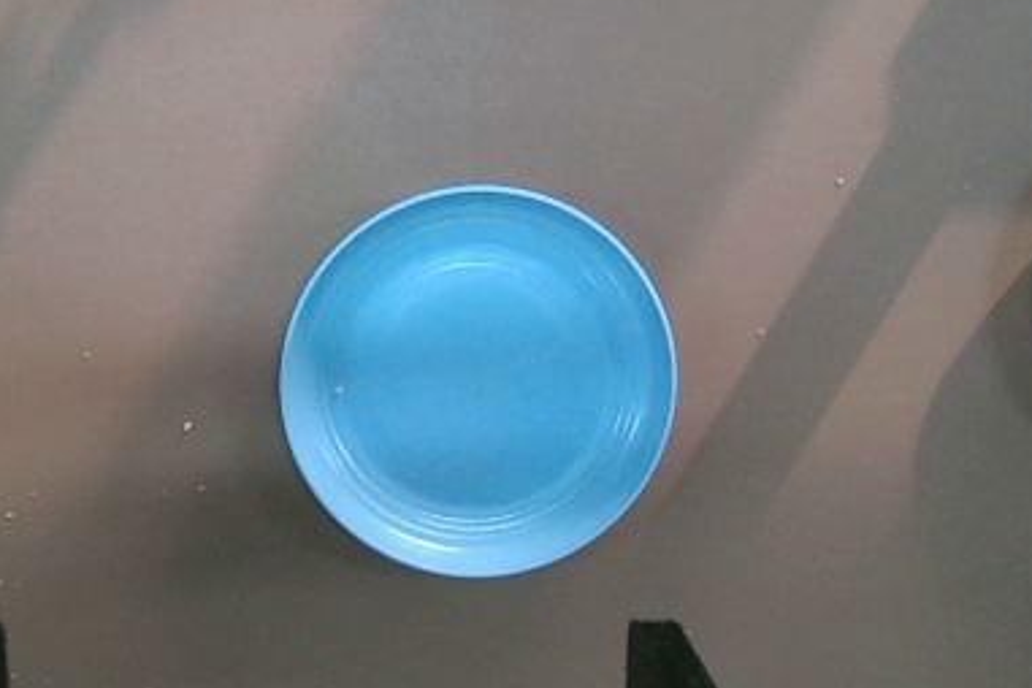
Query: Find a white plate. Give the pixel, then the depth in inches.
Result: I can't answer that: there isn't a white plate in the photo.
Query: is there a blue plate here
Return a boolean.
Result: true
